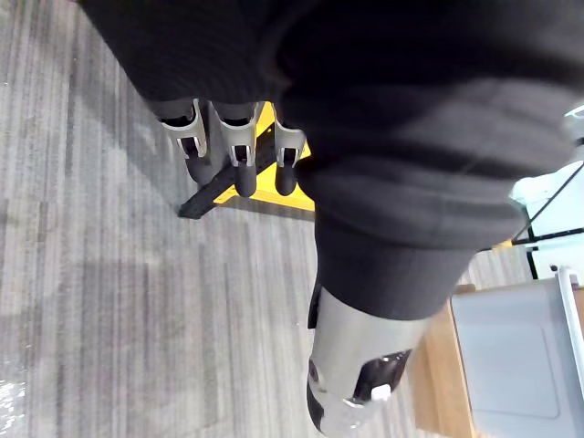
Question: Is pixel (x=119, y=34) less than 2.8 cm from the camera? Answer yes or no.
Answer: No.

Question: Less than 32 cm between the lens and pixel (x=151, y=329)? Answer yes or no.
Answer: No.

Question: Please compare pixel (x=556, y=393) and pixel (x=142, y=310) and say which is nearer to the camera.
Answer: Pixel (x=142, y=310).

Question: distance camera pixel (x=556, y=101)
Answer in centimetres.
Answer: 4.7 cm.

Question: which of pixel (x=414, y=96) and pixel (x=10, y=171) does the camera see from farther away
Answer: Pixel (x=10, y=171).

